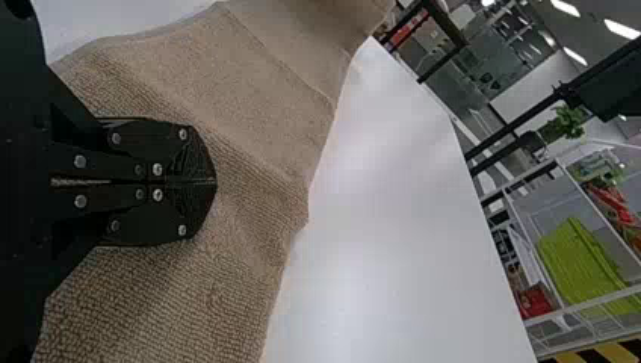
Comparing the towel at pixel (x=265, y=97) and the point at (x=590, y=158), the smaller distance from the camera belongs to the towel at pixel (x=265, y=97).
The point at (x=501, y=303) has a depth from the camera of 41.2 centimeters.
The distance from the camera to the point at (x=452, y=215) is 47.4 centimeters.
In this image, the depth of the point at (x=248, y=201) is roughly 22.3 centimeters.
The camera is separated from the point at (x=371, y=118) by 47.5 centimeters.
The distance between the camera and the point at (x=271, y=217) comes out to 22.6 centimeters.
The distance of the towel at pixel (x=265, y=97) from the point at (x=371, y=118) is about 20.8 centimeters.
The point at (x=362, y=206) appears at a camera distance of 31.9 centimeters.
